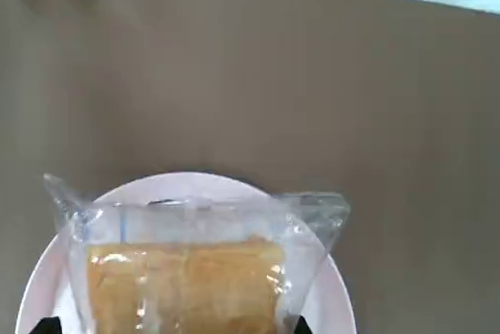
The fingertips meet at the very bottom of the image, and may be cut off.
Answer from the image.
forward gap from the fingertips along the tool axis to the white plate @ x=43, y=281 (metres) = 0.061
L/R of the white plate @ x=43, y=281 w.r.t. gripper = left
